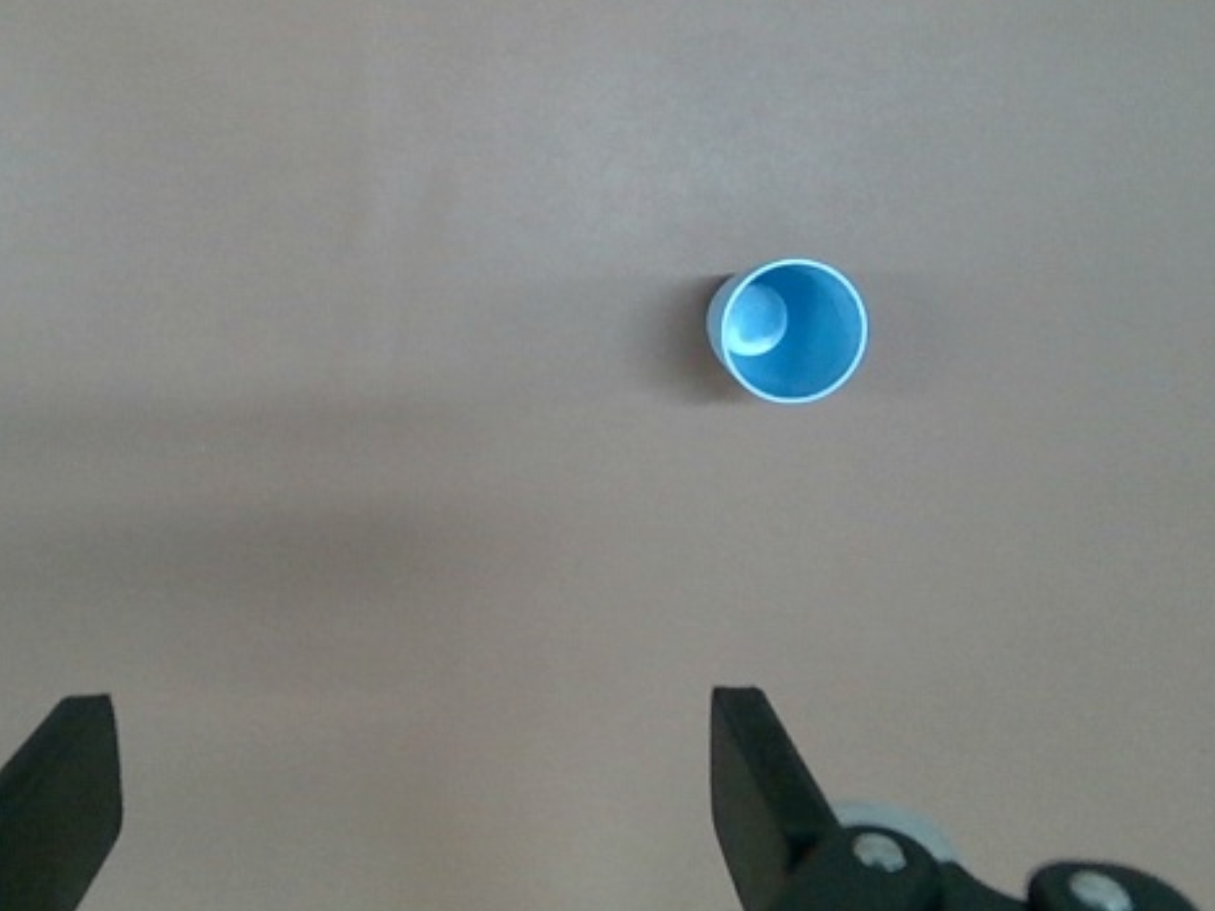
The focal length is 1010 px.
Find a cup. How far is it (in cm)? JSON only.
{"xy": [782, 323], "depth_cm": 63.6}
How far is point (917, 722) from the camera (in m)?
0.671
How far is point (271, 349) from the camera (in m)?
0.667
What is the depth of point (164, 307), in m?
0.668
